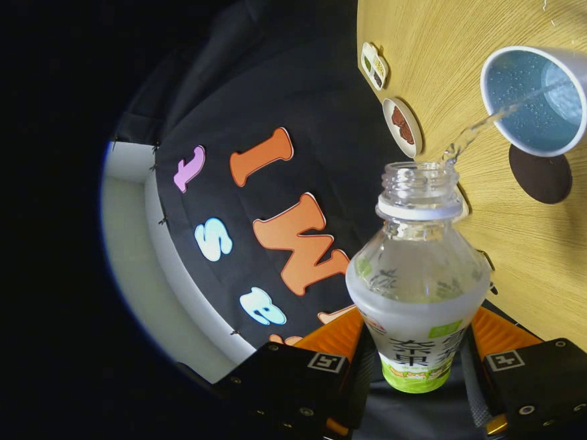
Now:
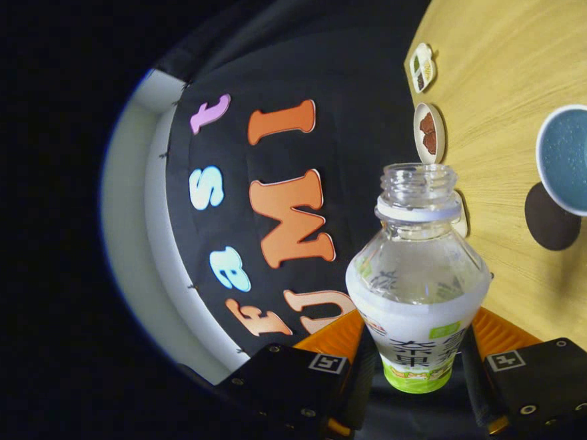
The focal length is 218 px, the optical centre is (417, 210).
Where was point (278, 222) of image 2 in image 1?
[291, 252]
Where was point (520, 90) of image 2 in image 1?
[463, 59]
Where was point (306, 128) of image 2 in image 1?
[286, 155]
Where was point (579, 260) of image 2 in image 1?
[582, 207]
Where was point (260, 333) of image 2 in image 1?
hidden
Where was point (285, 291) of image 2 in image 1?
[319, 314]
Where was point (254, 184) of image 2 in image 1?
[256, 222]
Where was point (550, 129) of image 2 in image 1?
[491, 80]
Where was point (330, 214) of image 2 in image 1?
[336, 230]
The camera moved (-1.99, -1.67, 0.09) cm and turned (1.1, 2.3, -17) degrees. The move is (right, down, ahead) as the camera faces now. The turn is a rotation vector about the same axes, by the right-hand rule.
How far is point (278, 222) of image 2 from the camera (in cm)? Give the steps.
Same point in image 1: (291, 252)
Lens distortion: too large to triangulate
Depth ≈ 66.5 cm
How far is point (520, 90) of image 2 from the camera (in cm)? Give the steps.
Same point in image 1: (463, 59)
Lens distortion: too large to triangulate
Depth ≈ 22.4 cm
